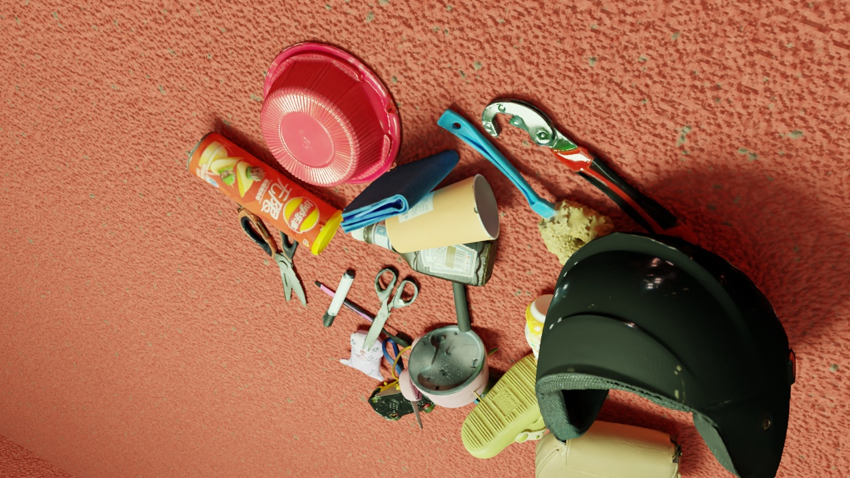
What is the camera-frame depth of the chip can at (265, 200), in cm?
84.9
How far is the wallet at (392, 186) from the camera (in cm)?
70.5
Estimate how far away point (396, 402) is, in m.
1.044
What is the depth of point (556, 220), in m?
0.674
